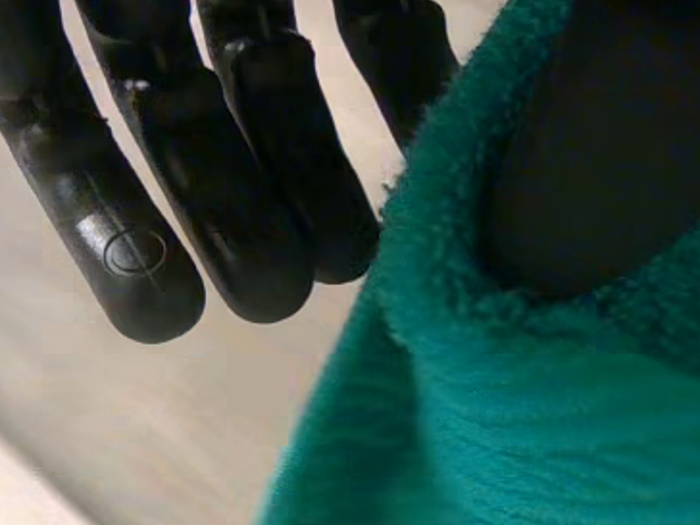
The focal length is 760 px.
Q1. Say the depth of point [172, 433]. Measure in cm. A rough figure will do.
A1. 64 centimeters

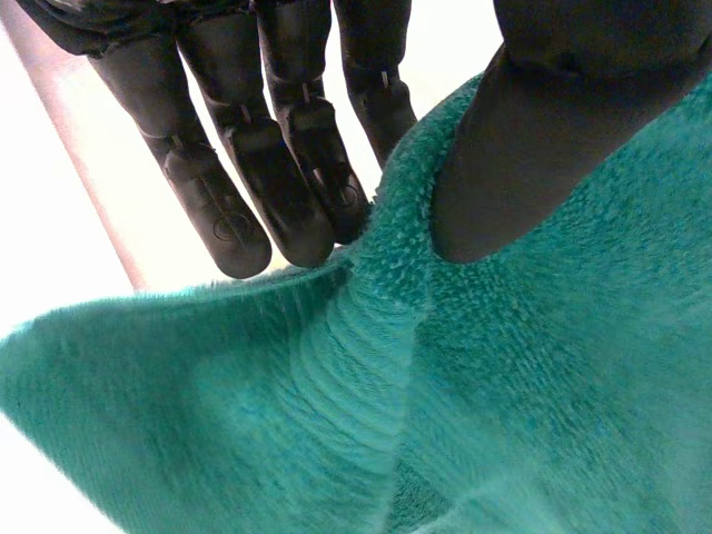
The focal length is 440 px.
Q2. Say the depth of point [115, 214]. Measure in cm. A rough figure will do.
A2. 74 centimeters

